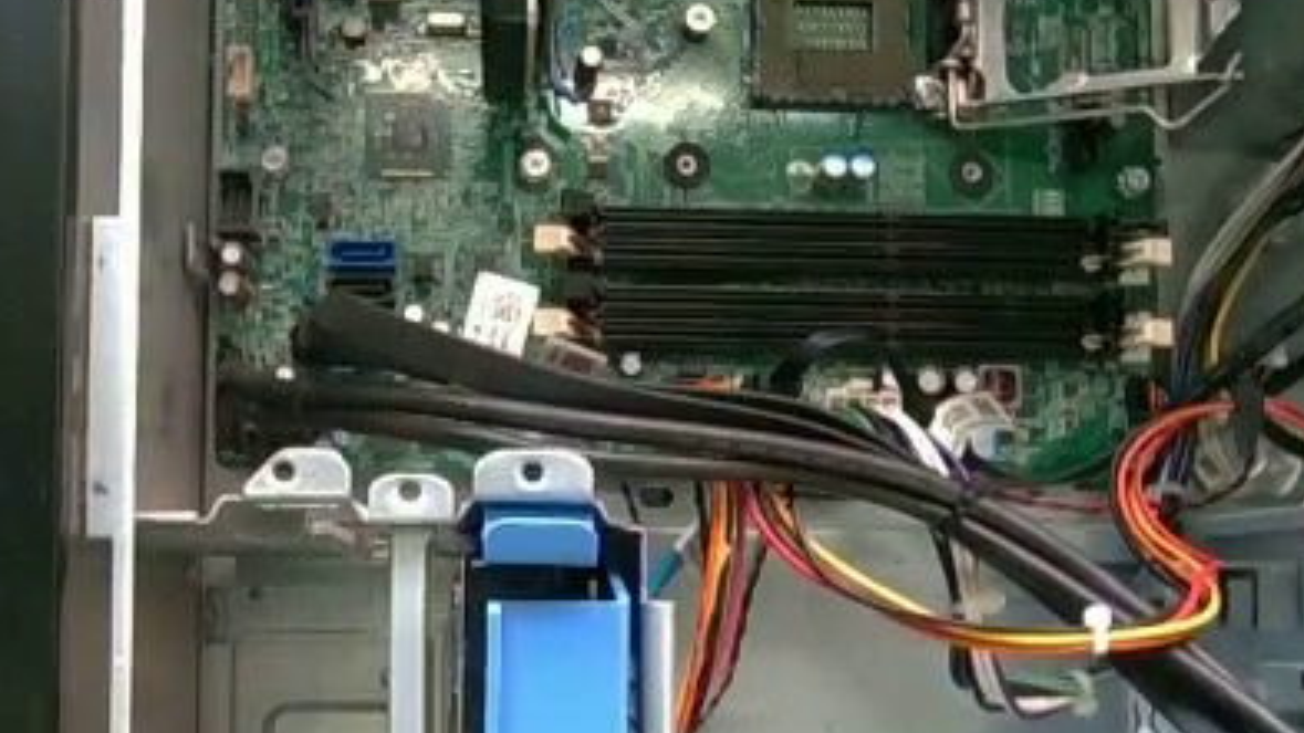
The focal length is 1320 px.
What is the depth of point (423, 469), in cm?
33.2
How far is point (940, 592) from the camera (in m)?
0.352
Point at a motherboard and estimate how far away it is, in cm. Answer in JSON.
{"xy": [728, 61], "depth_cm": 34.1}
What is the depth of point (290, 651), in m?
0.343
